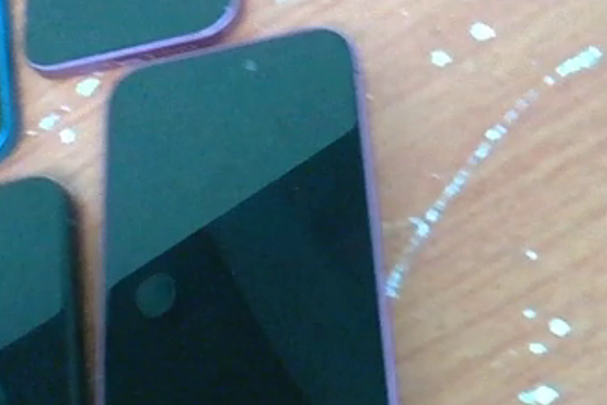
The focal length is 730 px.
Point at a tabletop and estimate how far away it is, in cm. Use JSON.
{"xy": [589, 335], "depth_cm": 15.5}
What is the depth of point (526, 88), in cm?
17.7
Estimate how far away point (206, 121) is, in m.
0.191
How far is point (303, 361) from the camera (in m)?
0.164
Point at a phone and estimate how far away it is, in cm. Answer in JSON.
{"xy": [245, 353], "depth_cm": 16.8}
